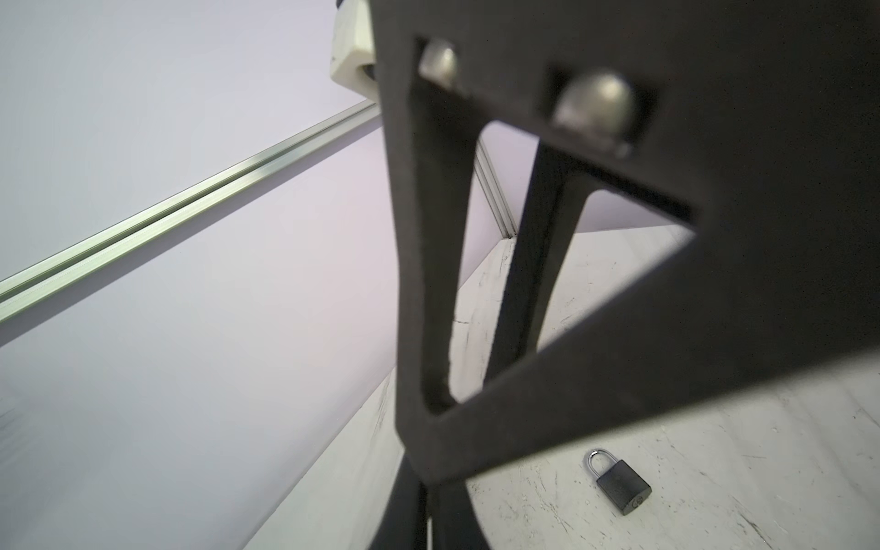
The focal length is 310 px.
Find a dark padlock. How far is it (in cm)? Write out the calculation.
Pixel: (621, 484)
Edge pixels: (601, 489), (629, 465)
Size in pixels = sqrt((629 - 601)^2 + (489 - 465)^2) = 37 px
Actual size ≈ 3.2 cm
Distance from the camera = focal length * actual size / size in pixels = 310 * 3.2 / 37 = 26.8 cm
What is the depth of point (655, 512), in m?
0.253
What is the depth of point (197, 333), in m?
0.412
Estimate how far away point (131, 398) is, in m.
0.376
